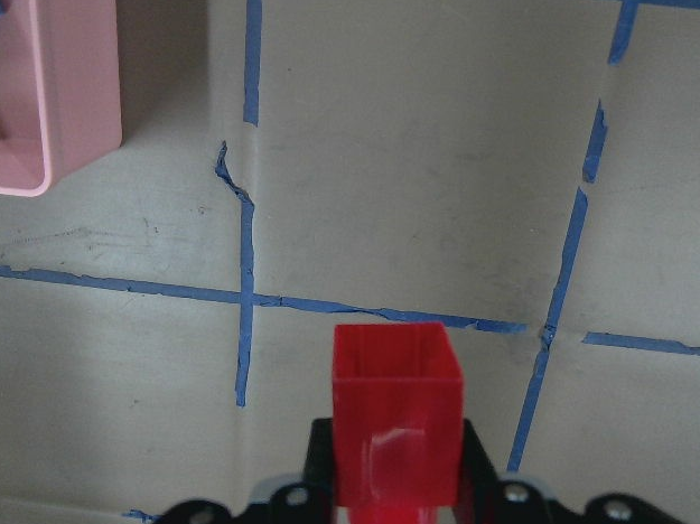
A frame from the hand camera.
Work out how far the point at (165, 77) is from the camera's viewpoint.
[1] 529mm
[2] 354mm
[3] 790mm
[2] 354mm
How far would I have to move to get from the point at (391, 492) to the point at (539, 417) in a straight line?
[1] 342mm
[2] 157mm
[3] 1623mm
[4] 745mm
[1] 342mm
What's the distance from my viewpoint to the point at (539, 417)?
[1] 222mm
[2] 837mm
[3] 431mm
[3] 431mm
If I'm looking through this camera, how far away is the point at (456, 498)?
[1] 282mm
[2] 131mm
[2] 131mm
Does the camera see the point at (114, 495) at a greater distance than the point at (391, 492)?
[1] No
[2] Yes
[2] Yes
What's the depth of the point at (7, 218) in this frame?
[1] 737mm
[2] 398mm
[2] 398mm
